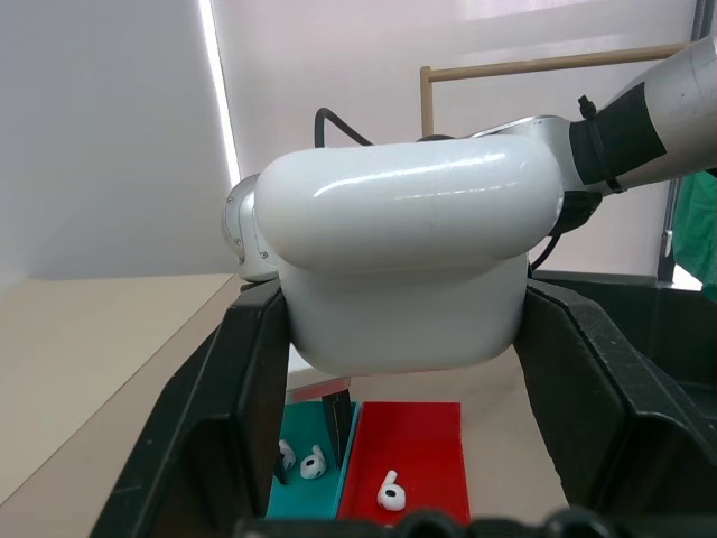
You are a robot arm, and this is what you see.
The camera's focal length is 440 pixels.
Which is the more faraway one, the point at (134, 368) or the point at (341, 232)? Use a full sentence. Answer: Of the point at (134, 368) and the point at (341, 232), the camera is farther from the point at (134, 368).
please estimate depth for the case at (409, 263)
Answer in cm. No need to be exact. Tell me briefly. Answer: The depth of the case at (409, 263) is 8 cm.
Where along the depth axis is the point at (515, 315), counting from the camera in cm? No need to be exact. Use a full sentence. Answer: The z-distance from the camera to the point at (515, 315) is 9 cm.
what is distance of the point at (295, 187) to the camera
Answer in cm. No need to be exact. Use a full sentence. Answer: Seen from the camera, the point at (295, 187) lies at a depth of 7 cm.
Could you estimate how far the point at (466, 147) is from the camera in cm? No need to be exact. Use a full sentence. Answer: From where the picture was taken, the point at (466, 147) is about 8 cm away.
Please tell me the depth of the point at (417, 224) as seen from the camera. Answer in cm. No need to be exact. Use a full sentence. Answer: In this image, the depth of the point at (417, 224) is roughly 7 cm.
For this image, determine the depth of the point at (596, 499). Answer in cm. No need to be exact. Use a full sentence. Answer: In camera coordinates, the point at (596, 499) has a depth of 7 cm.
